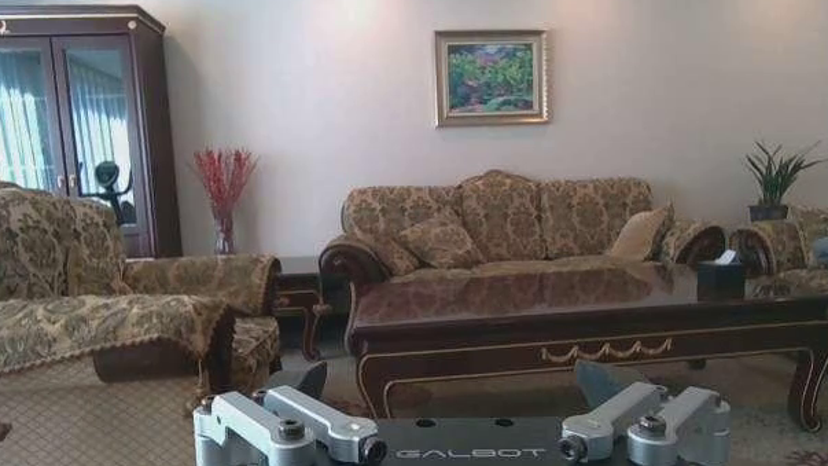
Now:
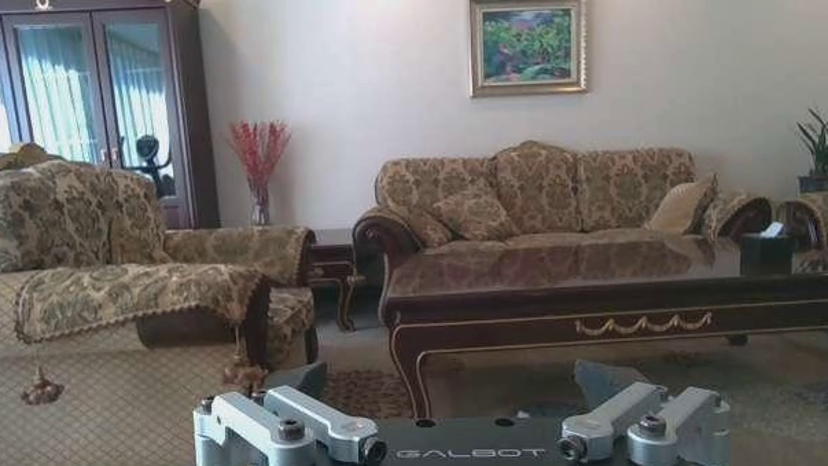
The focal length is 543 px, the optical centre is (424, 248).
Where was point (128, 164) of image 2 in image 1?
[85, 191]
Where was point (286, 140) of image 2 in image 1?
[251, 168]
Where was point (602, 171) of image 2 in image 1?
[564, 199]
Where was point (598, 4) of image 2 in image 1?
[557, 40]
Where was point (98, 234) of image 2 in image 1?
[53, 264]
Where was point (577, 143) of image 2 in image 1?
[540, 173]
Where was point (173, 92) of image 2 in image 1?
[136, 119]
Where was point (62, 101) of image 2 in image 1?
[17, 126]
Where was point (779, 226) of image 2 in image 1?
[732, 253]
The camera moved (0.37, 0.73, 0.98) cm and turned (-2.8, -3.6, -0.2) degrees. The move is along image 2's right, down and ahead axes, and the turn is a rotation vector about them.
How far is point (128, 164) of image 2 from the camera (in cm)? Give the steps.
Match in image 1: (85, 191)
Lens distortion: small
Without the rotation = (85, 191) rotated by (2.8, 3.6, 0.2) degrees = (129, 165)
Disparity in x = 129 - 128 = 1 px, too small to triangulate
Depth by eye: about 332.2 cm
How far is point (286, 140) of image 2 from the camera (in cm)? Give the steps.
Match in image 1: (251, 168)
Lens distortion: small
Without the rotation = (251, 168) rotated by (2.8, 3.6, 0.2) degrees = (287, 142)
Disparity in y = 142 - 140 = 2 px, too small to triangulate
Depth by eye: about 370.1 cm
